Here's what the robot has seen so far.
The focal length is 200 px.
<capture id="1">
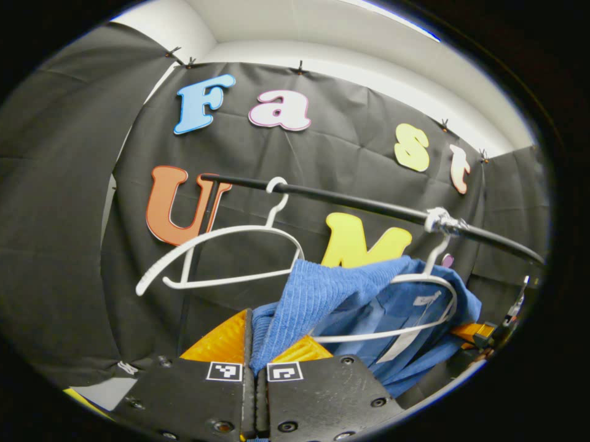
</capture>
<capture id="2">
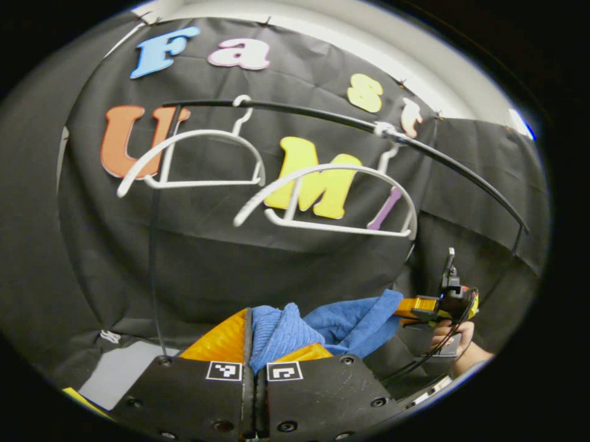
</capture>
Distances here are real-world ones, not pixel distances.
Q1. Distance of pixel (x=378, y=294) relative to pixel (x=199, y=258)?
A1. 98.5cm

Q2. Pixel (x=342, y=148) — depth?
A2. 67.8cm

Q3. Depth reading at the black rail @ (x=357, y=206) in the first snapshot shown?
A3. 24.0cm

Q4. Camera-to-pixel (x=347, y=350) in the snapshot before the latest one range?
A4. 17.5cm

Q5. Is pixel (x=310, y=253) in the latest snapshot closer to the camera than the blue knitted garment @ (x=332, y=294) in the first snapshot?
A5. No

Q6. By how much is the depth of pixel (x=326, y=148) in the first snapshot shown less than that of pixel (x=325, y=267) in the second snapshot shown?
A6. 21.5cm

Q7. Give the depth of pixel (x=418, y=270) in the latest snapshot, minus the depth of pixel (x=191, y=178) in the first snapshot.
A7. 34.3cm

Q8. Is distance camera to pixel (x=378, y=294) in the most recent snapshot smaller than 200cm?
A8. Yes

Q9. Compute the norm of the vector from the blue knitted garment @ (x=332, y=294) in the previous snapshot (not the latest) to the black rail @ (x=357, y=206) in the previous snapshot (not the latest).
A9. 15.5cm

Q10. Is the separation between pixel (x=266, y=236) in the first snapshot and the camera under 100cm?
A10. Yes

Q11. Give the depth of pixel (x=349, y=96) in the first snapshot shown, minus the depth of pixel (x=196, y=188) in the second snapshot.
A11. 9.5cm

